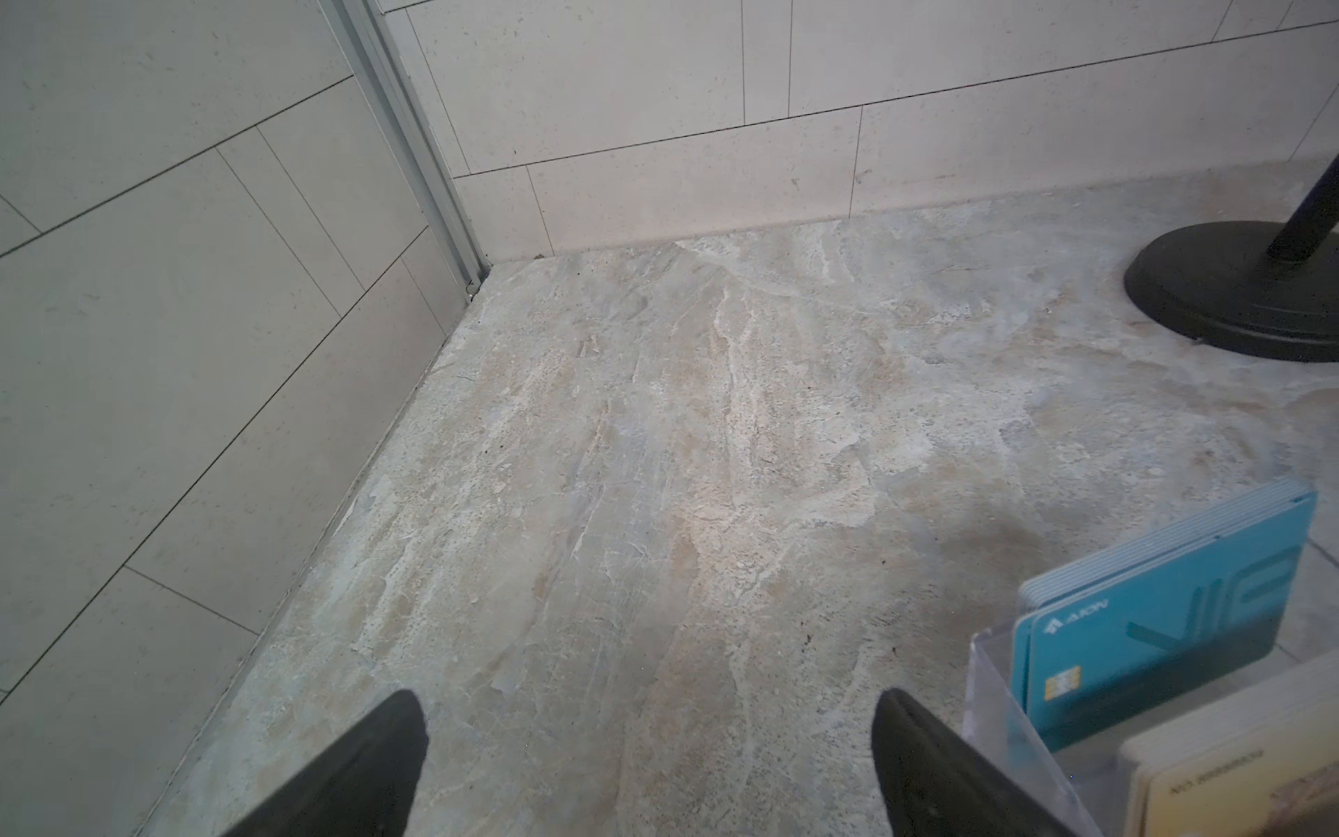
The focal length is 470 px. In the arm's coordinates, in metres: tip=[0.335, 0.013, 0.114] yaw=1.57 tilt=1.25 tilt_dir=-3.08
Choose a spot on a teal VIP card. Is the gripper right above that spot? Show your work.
Teal VIP card: pixel (1160, 637)
Going straight down, the gripper lands at: (697, 816)
Offset right in the picture: about 0.136 m
Offset up in the picture: about 0.023 m
Picture right, in the arm's axes = (cos(yaw), sin(yaw)) = (cos(1.57), sin(1.57)) = (0.001, 1.000)
Picture up, in the arm's axes = (-sin(yaw), cos(yaw)) = (-1.000, 0.001)
Move = offset right * picture right + offset up * picture up = 0.136 * (0.001, 1.000) + 0.023 * (-1.000, 0.001) = (-0.023, 0.136) m
New position = tip + move = (0.335, 0.013) + (-0.023, 0.136) = (0.312, 0.149) m
Distance to move = sqrt((-0.023)^2 + 0.136^2) = 0.138 m
Lined up (within 0.02 m)? 0.138 >= 0.02, so no
